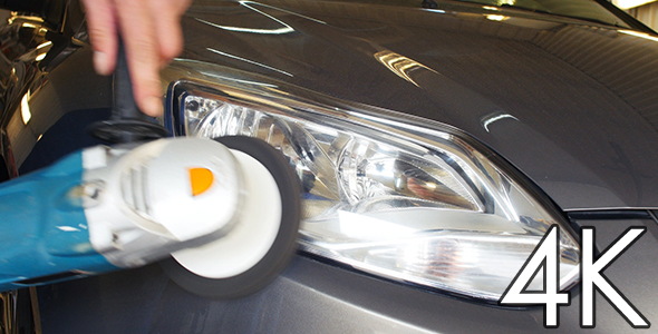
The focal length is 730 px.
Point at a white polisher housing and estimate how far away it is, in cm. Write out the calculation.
Pixel: (160, 197)
Edge pixels: (86, 213), (243, 180)
Size in pixels = √((243 - 86)² + (213 - 180)²) = 160 px
Physical size ≈ 14.8 cm
Depth = focal length × physical size / size in pixels = 730 × 14.8 / 160 = 67.5 cm
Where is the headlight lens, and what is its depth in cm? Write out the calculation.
Pixel: (392, 189)
Edge pixels: (171, 89), (576, 273)
Size in pixels = √((576 - 171)² + (273 - 89)²) = 445 px
Physical size ≈ 51.8 cm
Depth = focal length × physical size / size in pixels = 730 × 51.8 / 445 = 85.0 cm
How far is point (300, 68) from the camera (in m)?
0.919
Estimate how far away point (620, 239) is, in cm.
81.8
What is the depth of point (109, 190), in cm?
66.9
